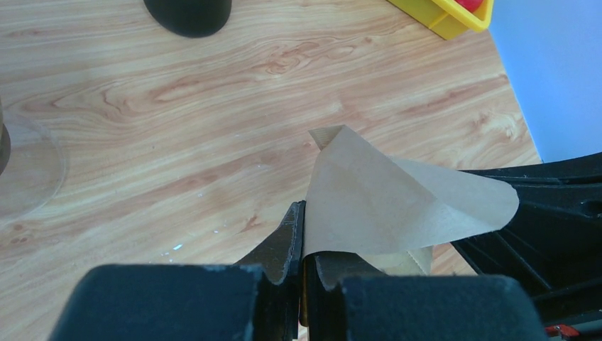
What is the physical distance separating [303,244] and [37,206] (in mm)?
280

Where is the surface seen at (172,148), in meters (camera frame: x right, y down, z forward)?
(-0.134, -0.025, 0.306)

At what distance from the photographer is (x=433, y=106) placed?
1.481 feet

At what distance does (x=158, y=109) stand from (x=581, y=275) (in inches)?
13.25

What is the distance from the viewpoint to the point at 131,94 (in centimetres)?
29.8

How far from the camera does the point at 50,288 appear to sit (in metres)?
0.254

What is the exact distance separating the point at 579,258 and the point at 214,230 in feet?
0.911

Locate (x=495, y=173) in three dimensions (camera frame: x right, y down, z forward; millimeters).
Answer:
(92, 0, 149)

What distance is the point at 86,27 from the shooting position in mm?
291

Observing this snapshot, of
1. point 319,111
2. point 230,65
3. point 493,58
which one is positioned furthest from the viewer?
point 493,58

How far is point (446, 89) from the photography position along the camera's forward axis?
1.533ft

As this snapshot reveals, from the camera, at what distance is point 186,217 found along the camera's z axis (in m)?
0.302

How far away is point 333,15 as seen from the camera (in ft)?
1.331

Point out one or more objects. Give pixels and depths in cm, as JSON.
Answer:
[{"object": "filter", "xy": [397, 207], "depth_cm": 11.1}]

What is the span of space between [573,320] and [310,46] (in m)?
0.356

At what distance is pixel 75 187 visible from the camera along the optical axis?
270 millimetres

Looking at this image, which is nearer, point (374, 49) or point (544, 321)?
point (544, 321)
